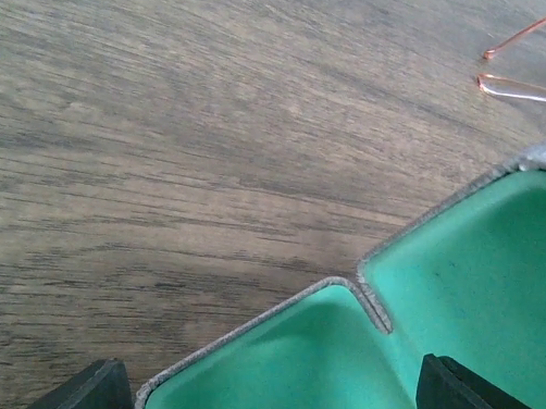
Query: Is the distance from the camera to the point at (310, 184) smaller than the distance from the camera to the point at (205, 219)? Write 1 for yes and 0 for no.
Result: 0
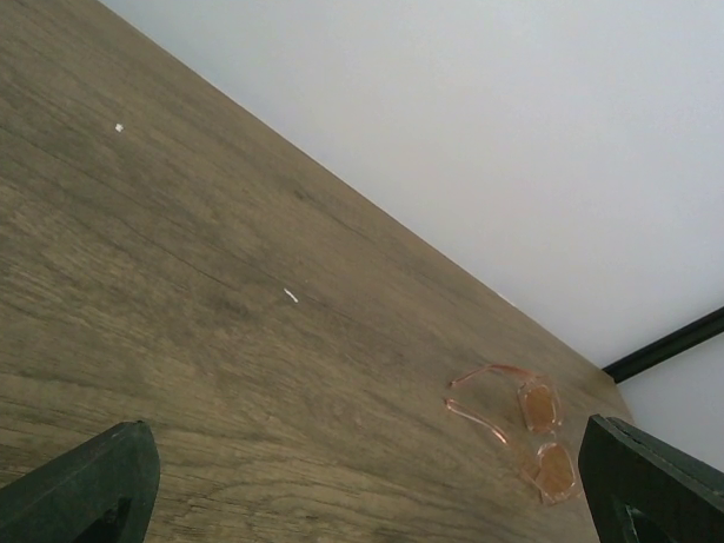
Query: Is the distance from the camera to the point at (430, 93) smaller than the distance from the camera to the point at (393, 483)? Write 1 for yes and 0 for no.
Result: 0
